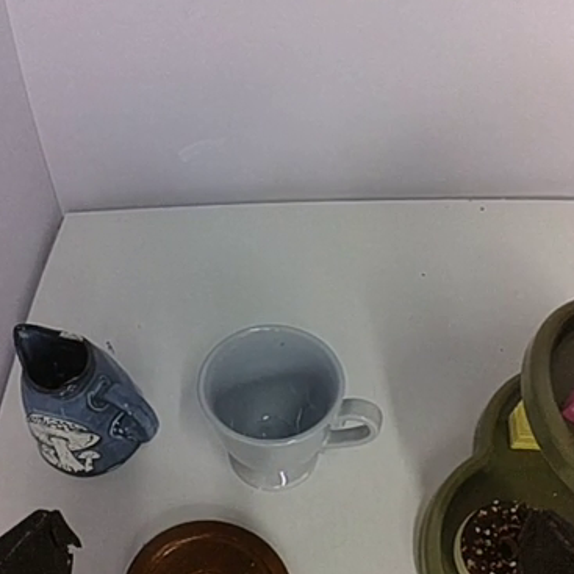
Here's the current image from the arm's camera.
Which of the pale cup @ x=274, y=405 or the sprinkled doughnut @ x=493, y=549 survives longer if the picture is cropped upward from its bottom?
the pale cup
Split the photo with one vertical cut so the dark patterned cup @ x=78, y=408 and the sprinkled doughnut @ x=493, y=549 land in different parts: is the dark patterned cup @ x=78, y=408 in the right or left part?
left
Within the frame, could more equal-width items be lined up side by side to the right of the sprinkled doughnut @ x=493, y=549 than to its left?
no
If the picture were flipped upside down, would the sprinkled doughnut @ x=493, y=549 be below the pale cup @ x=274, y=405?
no
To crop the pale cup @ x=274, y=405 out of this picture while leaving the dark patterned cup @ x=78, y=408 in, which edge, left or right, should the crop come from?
right
